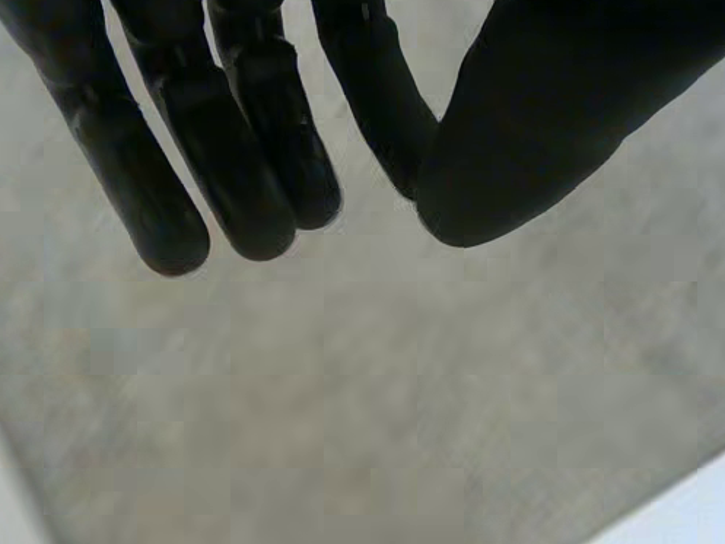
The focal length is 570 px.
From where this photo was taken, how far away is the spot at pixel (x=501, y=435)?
57.1 centimeters
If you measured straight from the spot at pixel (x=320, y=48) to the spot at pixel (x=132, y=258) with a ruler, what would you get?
28.7 centimeters
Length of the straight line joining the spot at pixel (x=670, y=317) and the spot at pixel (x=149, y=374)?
52.6 centimeters
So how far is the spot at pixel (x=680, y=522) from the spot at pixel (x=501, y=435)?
16.5 centimeters
